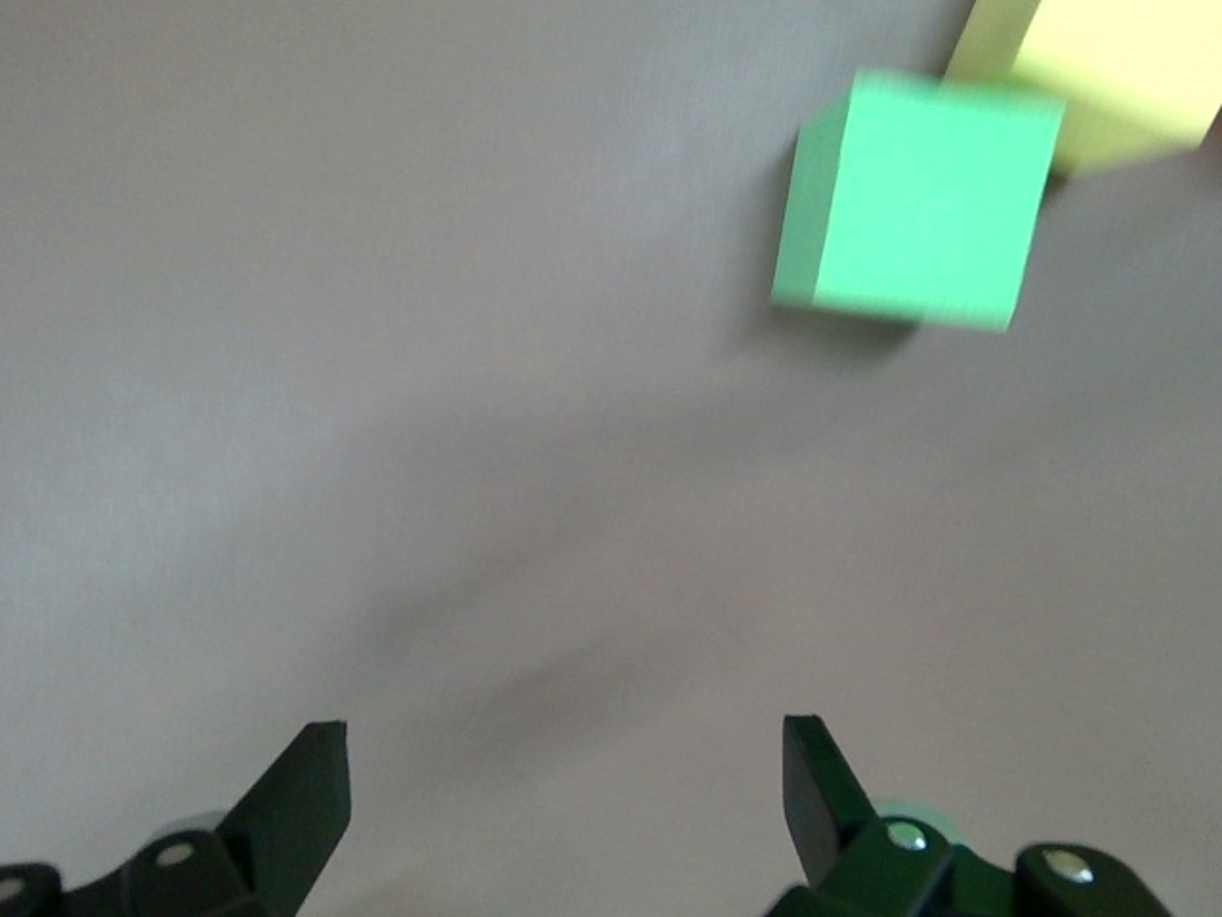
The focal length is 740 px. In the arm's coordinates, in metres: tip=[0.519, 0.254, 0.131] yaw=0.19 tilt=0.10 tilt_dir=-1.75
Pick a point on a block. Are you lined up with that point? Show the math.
Block: pixel (919, 180)
Spot straight below the gripper: (596, 540)
Offset right in the picture: about 0.100 m
Offset up in the picture: about 0.126 m
Picture right, in the arm's axes = (cos(yaw), sin(yaw)) = (cos(0.19), sin(0.19)) = (0.982, 0.189)
Picture up, in the arm's axes = (-sin(yaw), cos(yaw)) = (-0.189, 0.982)
Move = offset right * picture right + offset up * picture up = 0.100 * (0.982, 0.189) + 0.126 * (-0.189, 0.982) = (0.074, 0.143) m
Goal = tip + move = (0.519, 0.254) + (0.074, 0.143) = (0.593, 0.397) m
Distance to move = sqrt(0.074^2 + 0.143^2) = 0.161 m
Lined up (within 0.02 m)? 0.161 >= 0.02, so no
